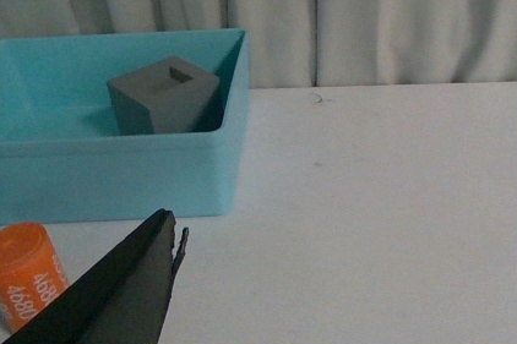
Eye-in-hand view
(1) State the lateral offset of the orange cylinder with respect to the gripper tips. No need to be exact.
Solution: Roughly 21 cm to the left for the orange cylinder.
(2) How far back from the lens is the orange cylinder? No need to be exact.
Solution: That's 33 cm.
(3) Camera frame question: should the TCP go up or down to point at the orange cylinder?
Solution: Nudge it down.
